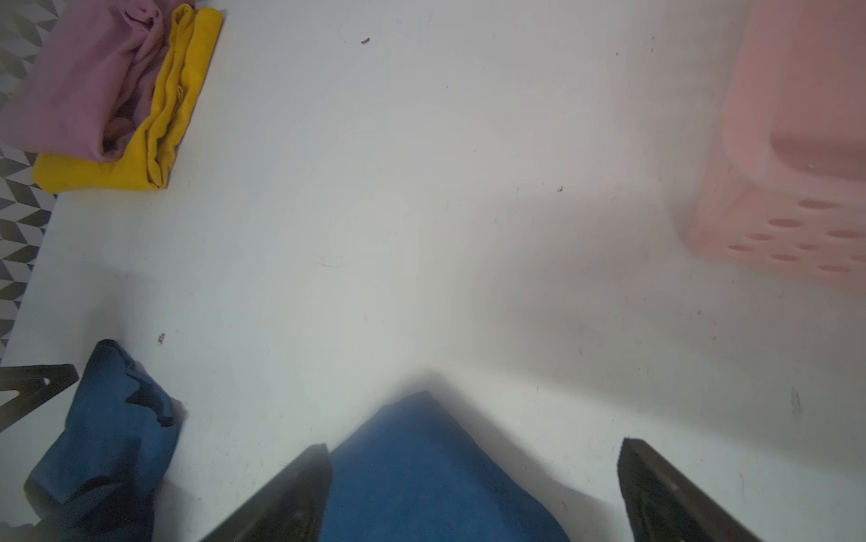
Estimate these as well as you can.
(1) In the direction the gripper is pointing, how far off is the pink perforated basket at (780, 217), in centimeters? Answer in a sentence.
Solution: Moving straight along its axis, the tool tip reaches the level of the pink perforated basket at (780, 217) after 3.8 cm.
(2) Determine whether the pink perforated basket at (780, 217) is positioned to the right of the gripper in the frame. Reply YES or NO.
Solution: YES
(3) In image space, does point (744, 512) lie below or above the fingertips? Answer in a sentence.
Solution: Point (744, 512) appears below the fingertips in the photo.
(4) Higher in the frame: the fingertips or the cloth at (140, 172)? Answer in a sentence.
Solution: The cloth at (140, 172) is higher in the frame.
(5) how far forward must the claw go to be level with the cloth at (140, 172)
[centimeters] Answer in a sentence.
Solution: Counting only the direction the gripper points, the cloth at (140, 172) is ahead of the jaw tips by 26.4 cm.
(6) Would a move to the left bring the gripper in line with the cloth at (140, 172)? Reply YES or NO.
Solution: YES
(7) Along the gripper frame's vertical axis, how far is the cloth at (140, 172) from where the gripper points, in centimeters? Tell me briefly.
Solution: Go 3.8 cm up.
